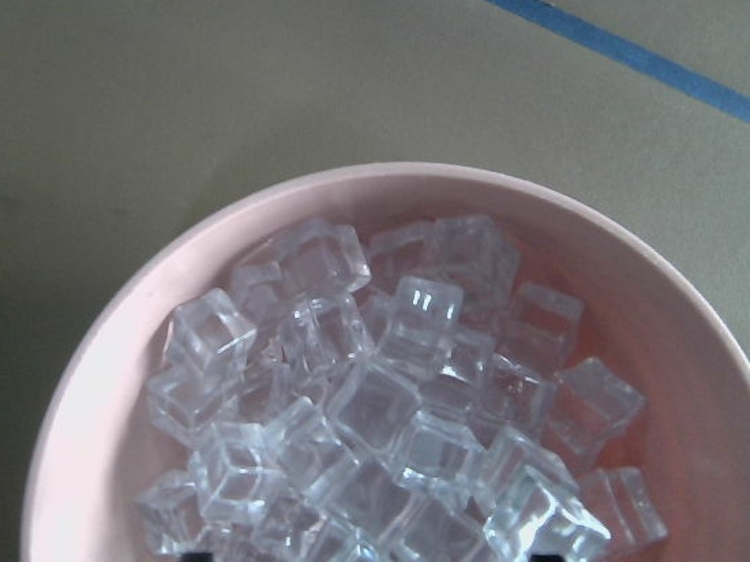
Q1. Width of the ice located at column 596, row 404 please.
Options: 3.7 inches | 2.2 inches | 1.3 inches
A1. 1.3 inches

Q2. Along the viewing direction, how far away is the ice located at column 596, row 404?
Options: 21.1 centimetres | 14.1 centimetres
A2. 21.1 centimetres

